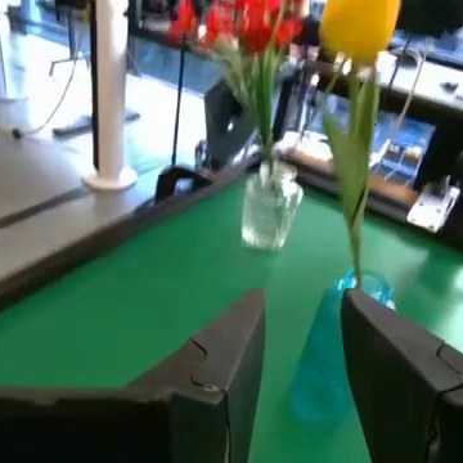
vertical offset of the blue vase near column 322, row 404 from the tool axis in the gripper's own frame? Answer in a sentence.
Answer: The up/down offset of the blue vase near column 322, row 404 from the tool axis, in the gripper's frame, is 7.6 inches down.
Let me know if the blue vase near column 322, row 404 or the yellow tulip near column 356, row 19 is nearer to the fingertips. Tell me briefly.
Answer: The nearer one: the yellow tulip.
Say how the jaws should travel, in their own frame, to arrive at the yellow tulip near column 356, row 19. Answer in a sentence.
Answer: You'd move 1.1 inches right, 3.2 inches up and 3.8 inches forward.
